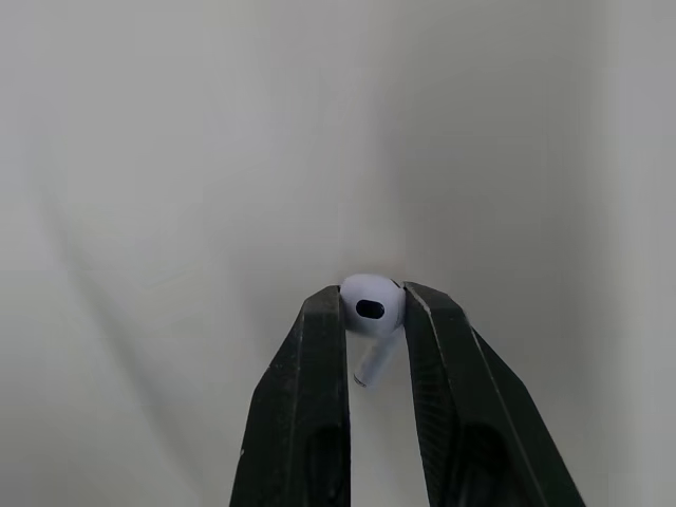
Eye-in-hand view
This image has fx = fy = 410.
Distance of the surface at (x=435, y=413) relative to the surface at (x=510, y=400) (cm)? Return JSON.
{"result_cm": 1.2}
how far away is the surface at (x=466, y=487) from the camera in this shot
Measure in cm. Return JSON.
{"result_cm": 6.2}
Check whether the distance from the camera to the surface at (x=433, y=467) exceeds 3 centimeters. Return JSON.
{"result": true}
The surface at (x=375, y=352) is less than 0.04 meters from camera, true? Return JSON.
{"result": false}
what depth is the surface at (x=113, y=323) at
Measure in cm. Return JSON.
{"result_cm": 13.1}
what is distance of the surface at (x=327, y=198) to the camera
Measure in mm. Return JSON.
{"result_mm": 107}
